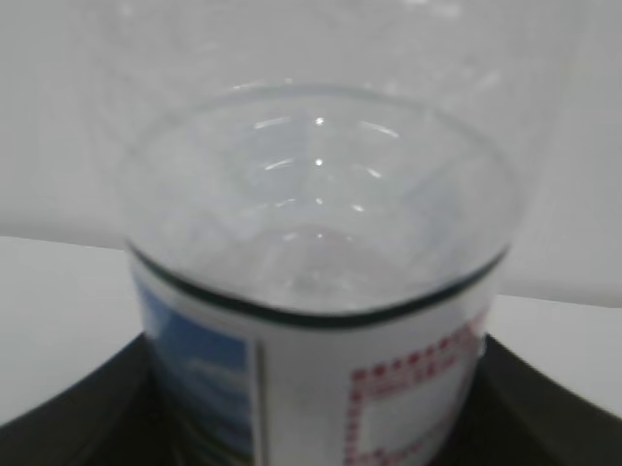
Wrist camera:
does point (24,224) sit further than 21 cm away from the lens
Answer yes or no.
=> yes
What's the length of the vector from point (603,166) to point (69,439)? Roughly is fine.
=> about 30 cm
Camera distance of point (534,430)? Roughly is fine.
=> about 7 cm
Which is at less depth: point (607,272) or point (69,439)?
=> point (69,439)
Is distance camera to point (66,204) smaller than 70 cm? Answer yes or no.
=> yes
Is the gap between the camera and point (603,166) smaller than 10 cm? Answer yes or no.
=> no
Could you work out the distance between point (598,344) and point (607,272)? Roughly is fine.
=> about 6 cm
